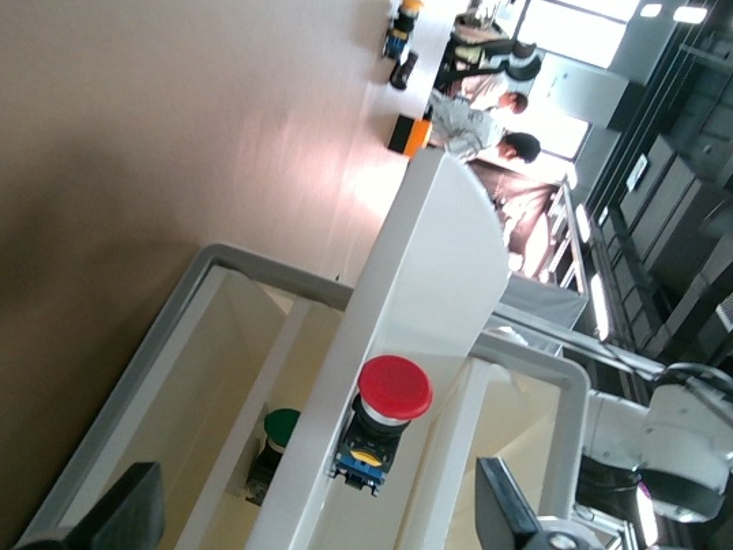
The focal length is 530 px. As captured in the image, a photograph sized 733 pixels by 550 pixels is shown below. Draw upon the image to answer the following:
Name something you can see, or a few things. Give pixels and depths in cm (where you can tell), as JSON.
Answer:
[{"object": "strip", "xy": [420, 266], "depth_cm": 27.4}, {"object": "green-capped button", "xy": [282, 429]}]

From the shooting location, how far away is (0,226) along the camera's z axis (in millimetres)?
202

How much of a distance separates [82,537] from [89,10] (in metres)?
0.194

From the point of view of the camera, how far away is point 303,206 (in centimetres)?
62.0

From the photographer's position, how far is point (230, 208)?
417 mm

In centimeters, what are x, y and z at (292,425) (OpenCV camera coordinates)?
(-5.6, 11.4, 39.8)

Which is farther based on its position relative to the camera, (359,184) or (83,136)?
(359,184)

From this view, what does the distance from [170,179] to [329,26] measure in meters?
0.256

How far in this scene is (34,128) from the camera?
0.659 feet

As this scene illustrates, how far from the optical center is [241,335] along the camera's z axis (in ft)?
1.427

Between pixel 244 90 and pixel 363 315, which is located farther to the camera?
pixel 244 90

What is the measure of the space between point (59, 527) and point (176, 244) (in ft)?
0.583

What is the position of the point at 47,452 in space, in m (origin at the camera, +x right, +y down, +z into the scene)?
(-0.178, 0.099, 0.289)

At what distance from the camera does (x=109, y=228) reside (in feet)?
0.885

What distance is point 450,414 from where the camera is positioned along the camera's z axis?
0.360 meters

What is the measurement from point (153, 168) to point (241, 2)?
0.386 feet

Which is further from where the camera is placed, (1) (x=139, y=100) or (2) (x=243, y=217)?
(2) (x=243, y=217)

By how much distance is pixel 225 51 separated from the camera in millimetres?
319
